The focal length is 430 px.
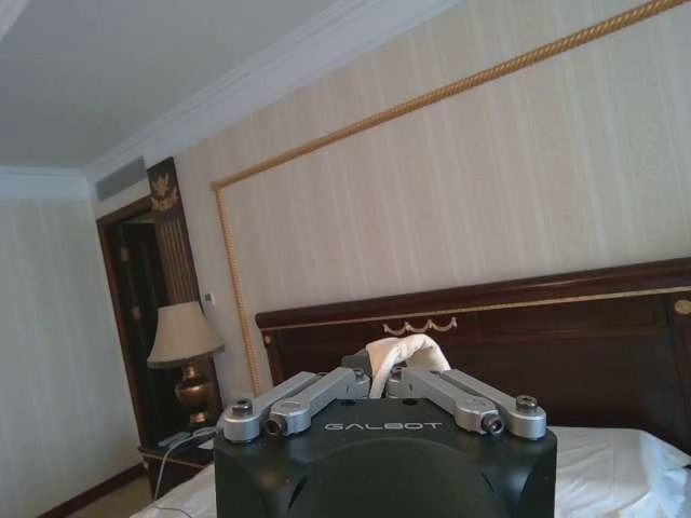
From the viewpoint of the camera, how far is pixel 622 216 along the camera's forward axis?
56.21 inches

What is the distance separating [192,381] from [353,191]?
1.468m

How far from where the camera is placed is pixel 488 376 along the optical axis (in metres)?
1.683

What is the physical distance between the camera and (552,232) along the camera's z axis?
155.3cm

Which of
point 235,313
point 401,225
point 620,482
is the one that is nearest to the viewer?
point 620,482

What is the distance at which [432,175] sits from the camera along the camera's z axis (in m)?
1.784

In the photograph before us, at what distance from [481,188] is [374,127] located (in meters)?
0.564

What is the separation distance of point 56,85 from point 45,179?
4.796 feet

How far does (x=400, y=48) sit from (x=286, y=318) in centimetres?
139.3

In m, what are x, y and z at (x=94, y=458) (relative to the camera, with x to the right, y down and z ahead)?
(-1.908, 1.458, 3.181)

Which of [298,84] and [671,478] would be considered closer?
[671,478]

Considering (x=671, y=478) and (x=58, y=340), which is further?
(x=58, y=340)

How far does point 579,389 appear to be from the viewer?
1509 millimetres

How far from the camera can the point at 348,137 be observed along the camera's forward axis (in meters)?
1.991

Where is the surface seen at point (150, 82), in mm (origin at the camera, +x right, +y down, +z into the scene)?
(-1035, -957, 2221)

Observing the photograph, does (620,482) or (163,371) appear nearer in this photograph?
(620,482)

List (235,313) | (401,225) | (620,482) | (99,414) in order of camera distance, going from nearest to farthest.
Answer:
(620,482), (401,225), (235,313), (99,414)

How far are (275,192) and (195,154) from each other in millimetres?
713

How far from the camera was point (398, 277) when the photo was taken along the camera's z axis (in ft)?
6.305

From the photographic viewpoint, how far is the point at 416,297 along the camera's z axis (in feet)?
5.962

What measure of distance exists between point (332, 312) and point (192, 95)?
151.5cm

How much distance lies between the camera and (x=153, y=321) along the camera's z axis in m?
3.549

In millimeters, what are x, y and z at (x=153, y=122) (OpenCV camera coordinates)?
(-1241, -910, 2710)
